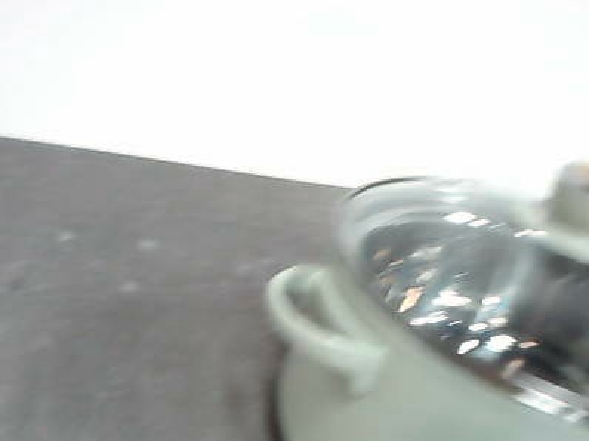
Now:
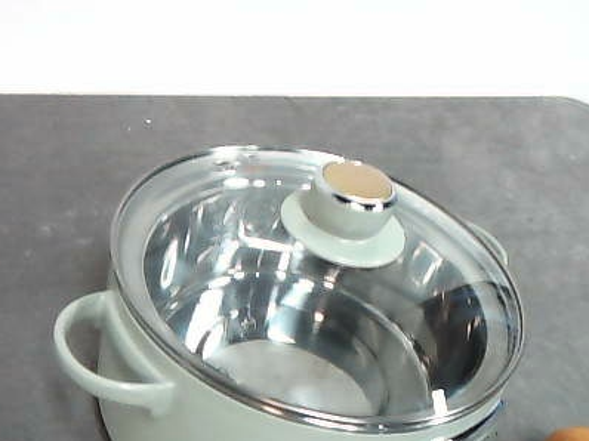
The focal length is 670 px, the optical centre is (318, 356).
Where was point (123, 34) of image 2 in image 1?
[336, 129]
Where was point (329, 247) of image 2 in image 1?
[567, 243]
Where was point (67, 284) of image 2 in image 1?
[256, 315]
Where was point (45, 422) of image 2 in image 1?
[218, 422]
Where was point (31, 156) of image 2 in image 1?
[239, 214]
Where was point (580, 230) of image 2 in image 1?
out of view
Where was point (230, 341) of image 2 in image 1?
hidden
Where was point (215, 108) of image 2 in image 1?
hidden
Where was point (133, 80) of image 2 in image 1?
[336, 172]
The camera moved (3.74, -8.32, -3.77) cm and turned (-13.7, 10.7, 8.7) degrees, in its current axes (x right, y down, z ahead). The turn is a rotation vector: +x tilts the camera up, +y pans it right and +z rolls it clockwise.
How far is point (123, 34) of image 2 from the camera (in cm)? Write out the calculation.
Same point in image 1: (336, 129)
Lens distortion: small
Without the rotation = (336, 129) rotated by (13.7, -10.7, -8.7) degrees = (151, -66)
Parallax in y = -66 - 34 = -100 px
Pixels from centre = -66 - 356 = -422 px
Depth = (focal length × move down - pixels from centre × move ahead) / parallax = (670 × (-8.32) - (-422) × (-3.77)) / (-100) = (-5574.4 - 1590.94) / (-100) = -7165.34 / (-100) = 71.7 cm
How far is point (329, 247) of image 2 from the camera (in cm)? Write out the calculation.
Same point in image 1: (567, 243)
Lens distortion: small
Without the rotation = (567, 243) rotated by (13.7, -10.7, -8.7) degrees = (413, 49)
Parallax in y = 49 - 247 = -198 px
Pixels from centre = 49 - 356 = -307 px
Depth = (focal length × move down - pixels from centre × move ahead) / parallax = (670 × (-8.32) - (-307) × (-3.77)) / (-198) = (-5574.4 - 1157.39) / (-198) = -6731.79 / (-198) = 34.0 cm
